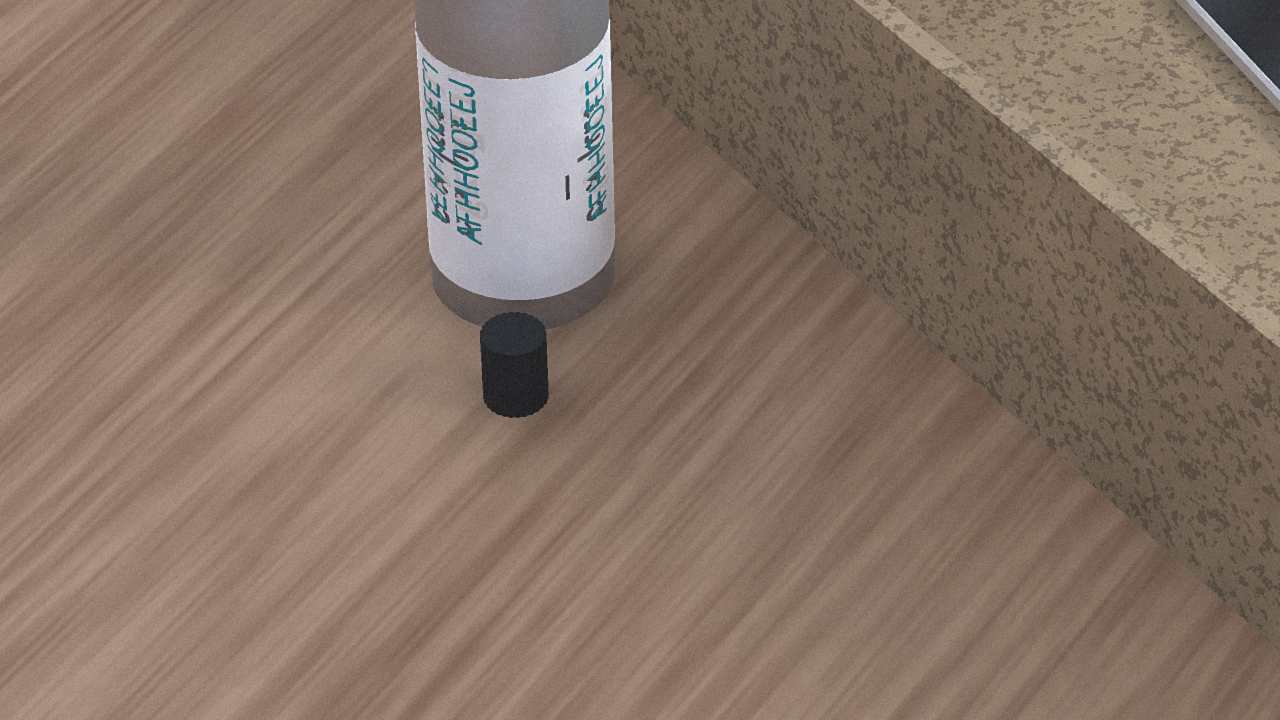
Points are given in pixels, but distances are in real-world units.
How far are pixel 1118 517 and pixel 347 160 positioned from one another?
33.1 centimetres

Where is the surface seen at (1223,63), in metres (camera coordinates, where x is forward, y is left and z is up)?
(1.602, -0.220, 0.112)

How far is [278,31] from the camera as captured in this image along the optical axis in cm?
163.1

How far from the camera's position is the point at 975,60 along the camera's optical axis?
1.606 m

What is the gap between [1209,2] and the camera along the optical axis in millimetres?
1617

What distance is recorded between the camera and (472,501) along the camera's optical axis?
4.708 feet

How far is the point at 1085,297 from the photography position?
1.392 m

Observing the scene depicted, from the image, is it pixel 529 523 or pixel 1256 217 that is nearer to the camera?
pixel 529 523

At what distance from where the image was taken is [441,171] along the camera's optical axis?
146.6 centimetres

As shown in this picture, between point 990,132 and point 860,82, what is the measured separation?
0.074 meters

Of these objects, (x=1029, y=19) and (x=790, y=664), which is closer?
(x=790, y=664)

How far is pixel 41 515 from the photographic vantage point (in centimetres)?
143.3

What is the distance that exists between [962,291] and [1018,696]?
16.2cm

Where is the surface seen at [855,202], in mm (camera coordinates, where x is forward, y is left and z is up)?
(1497, -76, 55)

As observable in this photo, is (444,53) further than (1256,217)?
No

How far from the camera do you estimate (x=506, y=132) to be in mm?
1439

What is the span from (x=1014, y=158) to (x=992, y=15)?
24.2 cm

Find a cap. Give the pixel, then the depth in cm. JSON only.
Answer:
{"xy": [514, 364], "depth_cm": 144.9}
